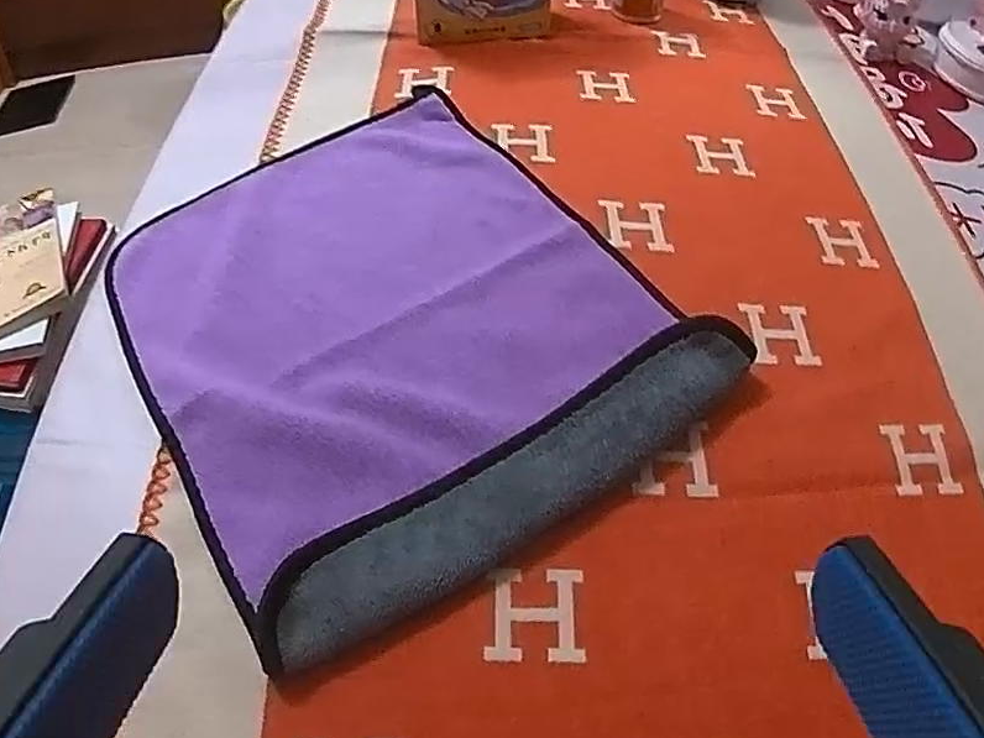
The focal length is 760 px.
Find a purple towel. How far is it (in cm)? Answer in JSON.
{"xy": [391, 362], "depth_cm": 41.6}
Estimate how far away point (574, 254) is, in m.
0.471
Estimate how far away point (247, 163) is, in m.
0.545
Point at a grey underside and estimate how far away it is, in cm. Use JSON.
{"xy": [439, 547], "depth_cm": 33.4}
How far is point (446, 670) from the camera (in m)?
0.310
